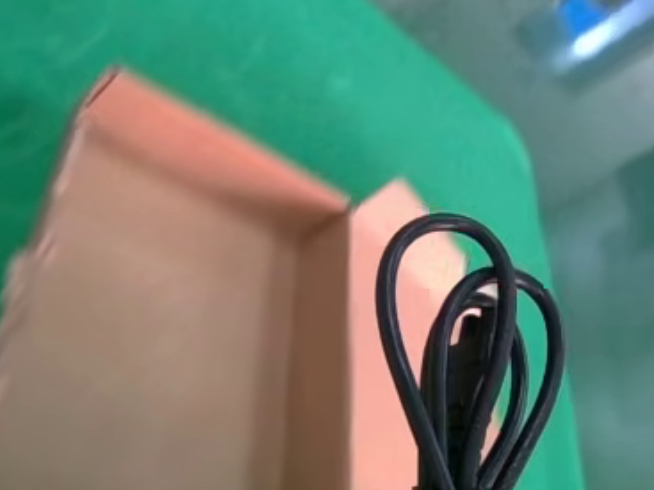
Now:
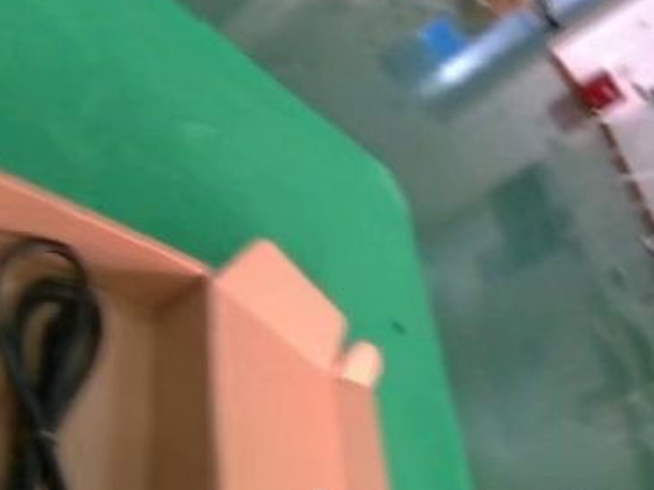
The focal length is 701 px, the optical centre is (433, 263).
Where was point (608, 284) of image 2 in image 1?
out of view
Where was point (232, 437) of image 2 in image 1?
[363, 352]
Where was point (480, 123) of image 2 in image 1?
[613, 98]
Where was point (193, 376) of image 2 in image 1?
[331, 297]
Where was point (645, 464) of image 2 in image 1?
out of view
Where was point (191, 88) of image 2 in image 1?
[338, 44]
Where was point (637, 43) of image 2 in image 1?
out of view
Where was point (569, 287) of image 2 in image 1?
out of view
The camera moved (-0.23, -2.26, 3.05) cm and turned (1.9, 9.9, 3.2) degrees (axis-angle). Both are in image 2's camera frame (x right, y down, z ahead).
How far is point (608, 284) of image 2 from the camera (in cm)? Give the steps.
Same point in image 1: out of view, so can't triangulate
Estimated depth ≈ 434.4 cm
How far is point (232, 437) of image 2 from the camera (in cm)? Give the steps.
Same point in image 1: (363, 352)
Lens distortion: small
With the camera's turn undone = (363, 352) rotated by (-1.9, -9.9, -3.2) degrees = (243, 386)
Shift in y = 386 - 437 = -51 px
Pixels from centre = 386 - 263 = 123 px
Depth = (focal length * move down - pixels from centre * move ahead) / shift = (701 * (-2.26) - 123 * 3.05) / (-51) = (-1584.26 - 375.15) / (-51) = -1959.41 / (-51) = 38.4 cm
